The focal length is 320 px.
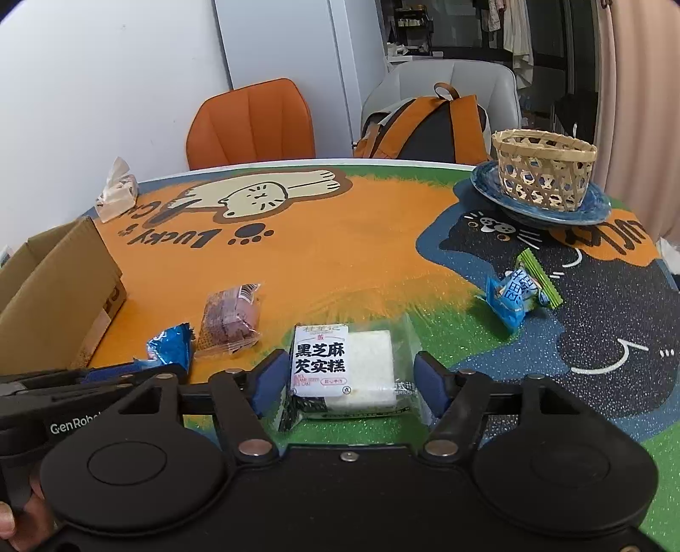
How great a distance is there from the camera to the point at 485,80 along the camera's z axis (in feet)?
2.056

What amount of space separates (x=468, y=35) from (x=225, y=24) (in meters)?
2.388

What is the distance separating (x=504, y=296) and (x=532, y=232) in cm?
13.1

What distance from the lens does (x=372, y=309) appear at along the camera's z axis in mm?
224

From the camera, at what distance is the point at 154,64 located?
73.4 cm

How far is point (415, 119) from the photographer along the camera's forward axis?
2.245 ft

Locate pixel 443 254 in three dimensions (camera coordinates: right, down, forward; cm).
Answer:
(8.0, -2.2, 26.1)

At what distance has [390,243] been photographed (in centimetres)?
28.5

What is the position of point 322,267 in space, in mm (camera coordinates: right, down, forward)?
(-23, -11, 271)

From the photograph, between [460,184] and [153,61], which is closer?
[460,184]

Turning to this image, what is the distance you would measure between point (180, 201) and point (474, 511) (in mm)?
565

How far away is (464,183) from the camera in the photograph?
36.9 cm

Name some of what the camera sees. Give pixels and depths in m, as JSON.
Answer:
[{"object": "orange chair", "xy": [251, 123], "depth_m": 1.006}, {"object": "purple cake", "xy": [231, 319], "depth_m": 0.203}, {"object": "woven basket", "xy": [543, 169], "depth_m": 0.230}, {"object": "tissue pack", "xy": [114, 191], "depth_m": 0.494}, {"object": "blue packet", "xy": [168, 347], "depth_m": 0.166}, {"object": "backpack", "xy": [429, 123], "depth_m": 0.664}]

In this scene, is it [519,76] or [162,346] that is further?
[519,76]

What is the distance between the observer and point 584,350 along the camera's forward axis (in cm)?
16.3

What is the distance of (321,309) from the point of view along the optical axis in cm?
23.0

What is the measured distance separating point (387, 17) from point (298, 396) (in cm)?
313.7

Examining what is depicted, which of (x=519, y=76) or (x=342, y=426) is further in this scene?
(x=519, y=76)
